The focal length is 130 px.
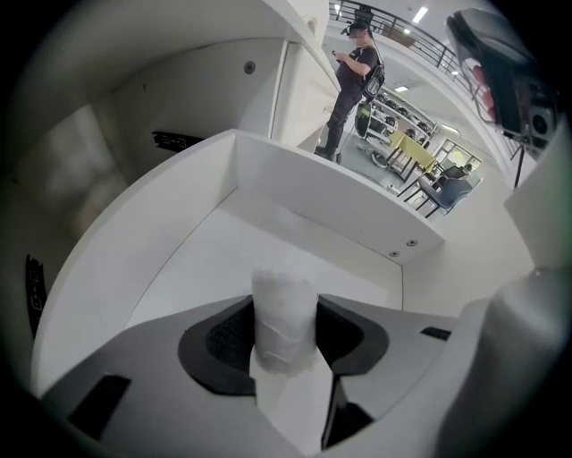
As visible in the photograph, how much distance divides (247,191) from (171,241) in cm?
11.3

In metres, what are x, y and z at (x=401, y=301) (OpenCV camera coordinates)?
(0.158, 0.095, 0.133)

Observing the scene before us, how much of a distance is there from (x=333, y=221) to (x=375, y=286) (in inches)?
3.82

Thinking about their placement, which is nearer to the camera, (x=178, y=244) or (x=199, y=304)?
(x=199, y=304)

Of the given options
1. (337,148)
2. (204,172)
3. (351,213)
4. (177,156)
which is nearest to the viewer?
(177,156)

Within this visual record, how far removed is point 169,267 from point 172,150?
0.826 ft

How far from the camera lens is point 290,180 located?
14.5 centimetres

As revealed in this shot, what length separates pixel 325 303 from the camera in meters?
0.07

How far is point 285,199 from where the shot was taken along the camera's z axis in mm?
166

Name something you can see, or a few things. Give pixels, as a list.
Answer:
- person (353,77)

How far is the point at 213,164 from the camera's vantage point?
0.402 ft

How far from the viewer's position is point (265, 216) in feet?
0.54

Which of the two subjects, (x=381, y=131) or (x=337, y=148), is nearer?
(x=337, y=148)

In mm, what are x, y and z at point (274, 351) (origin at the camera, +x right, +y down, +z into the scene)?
(-5, 73, 65)

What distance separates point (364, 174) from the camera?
1.64m

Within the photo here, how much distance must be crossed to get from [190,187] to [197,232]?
5.2 centimetres

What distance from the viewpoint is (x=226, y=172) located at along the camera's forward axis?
14.8 cm

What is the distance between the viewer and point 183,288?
10.6cm
